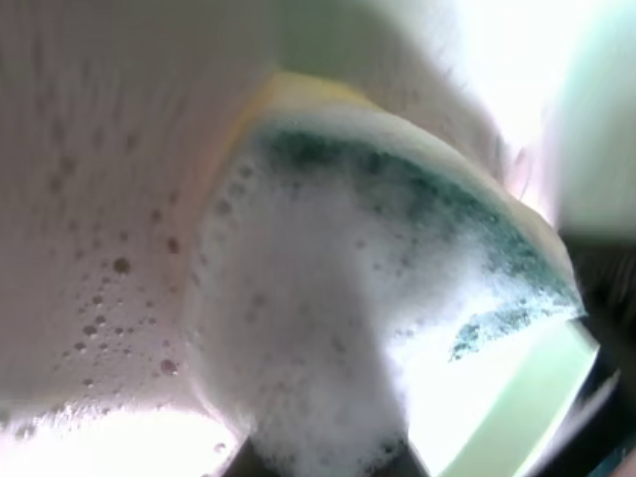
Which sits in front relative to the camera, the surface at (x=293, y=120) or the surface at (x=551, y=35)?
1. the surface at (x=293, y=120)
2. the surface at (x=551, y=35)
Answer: 1.
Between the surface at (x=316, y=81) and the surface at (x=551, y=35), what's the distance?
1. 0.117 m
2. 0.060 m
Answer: 2.
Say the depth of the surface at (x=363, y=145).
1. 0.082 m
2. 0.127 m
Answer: 1.
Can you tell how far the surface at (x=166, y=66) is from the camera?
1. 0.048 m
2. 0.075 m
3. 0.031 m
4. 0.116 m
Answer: 2.
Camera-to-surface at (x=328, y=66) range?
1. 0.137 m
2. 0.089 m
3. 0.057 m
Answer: 2.
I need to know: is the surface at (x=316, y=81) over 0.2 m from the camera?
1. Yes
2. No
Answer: 2.
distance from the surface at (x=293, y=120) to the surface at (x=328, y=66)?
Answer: 0.014 m
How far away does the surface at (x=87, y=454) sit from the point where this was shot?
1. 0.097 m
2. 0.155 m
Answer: 1.
